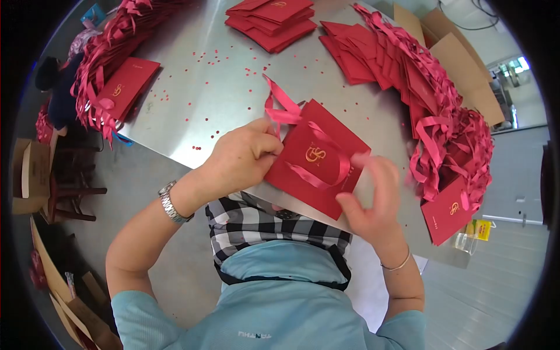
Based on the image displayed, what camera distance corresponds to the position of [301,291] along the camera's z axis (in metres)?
0.267

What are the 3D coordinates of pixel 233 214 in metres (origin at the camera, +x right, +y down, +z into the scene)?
(-0.128, 0.079, 0.445)

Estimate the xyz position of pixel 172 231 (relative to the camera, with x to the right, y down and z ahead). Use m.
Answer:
(-0.144, 0.062, 0.195)

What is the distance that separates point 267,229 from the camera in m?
0.456

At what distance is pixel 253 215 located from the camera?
0.463 metres

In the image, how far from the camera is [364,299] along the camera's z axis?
1.112m

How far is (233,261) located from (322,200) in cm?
26.7

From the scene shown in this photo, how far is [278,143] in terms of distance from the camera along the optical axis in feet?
0.750

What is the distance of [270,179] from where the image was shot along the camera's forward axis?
25.6cm

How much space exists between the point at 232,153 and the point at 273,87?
0.503ft

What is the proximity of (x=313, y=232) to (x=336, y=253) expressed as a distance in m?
0.087

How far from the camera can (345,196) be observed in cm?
20.8

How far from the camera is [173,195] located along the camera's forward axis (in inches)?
7.06

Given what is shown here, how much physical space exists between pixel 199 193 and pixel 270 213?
31.1 centimetres

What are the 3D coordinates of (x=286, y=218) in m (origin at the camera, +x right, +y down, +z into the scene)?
(0.011, 0.094, 0.483)

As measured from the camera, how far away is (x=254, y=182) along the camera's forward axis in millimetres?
211
